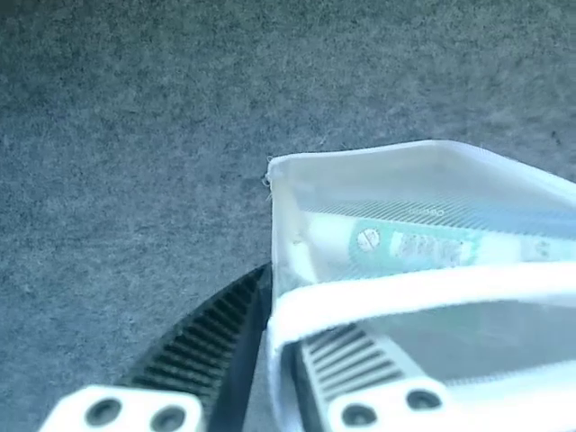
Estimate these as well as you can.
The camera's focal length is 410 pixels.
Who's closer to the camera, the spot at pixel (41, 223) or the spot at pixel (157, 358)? the spot at pixel (157, 358)
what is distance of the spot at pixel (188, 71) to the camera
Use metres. 0.284 meters
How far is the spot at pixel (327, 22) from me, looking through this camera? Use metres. 0.285 meters
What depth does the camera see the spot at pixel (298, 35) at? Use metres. 0.285 meters
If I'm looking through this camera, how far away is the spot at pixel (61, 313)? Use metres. 0.288 meters
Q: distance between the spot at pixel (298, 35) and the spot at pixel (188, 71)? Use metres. 0.081 meters
